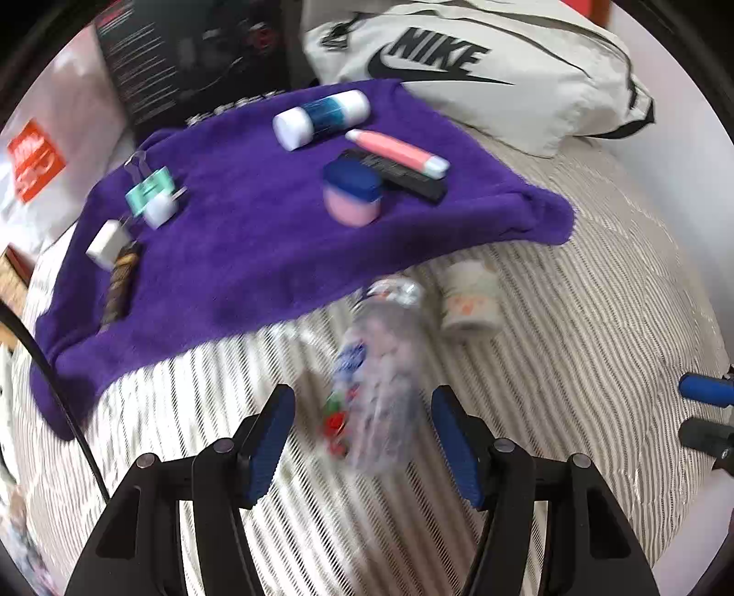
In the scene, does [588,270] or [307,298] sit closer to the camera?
[307,298]

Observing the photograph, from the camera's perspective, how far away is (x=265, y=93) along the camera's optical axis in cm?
23.9

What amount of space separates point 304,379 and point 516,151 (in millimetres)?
289

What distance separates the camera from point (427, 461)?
4.49 inches

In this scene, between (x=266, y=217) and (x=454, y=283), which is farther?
(x=266, y=217)

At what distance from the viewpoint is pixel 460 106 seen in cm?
20.6

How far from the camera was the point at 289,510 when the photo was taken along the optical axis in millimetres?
104

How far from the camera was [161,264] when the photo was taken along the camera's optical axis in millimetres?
156

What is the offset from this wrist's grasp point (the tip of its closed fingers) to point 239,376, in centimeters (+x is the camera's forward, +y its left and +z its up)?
(0.1, 6.2, 0.5)

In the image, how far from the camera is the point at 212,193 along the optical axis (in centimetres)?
18.2

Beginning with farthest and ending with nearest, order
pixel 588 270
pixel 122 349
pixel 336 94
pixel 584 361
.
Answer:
pixel 336 94 > pixel 588 270 > pixel 584 361 > pixel 122 349

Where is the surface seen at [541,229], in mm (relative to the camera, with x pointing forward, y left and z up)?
(155, -120, 60)

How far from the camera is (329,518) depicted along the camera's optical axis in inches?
4.06

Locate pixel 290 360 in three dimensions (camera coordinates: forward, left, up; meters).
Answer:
(0.135, 0.036, -0.021)

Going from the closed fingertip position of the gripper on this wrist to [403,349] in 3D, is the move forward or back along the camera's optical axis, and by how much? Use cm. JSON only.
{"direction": "back", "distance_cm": 2.1}

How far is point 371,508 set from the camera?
105 millimetres

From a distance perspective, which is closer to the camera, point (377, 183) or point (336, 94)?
point (377, 183)

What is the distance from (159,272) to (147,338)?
6.4 centimetres

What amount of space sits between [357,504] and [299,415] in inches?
1.95

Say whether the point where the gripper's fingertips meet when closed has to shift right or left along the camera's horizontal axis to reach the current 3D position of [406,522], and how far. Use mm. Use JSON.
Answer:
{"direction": "right", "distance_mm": 20}

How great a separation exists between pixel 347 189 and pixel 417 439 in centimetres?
12.9

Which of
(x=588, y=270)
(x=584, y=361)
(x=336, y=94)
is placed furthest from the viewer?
(x=336, y=94)

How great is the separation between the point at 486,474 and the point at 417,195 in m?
0.162

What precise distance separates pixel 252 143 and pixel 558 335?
0.287m

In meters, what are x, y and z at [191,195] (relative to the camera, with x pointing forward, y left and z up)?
(0.183, 0.140, 0.100)

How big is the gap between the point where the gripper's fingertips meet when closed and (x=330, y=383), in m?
0.016

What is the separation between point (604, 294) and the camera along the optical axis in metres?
0.150
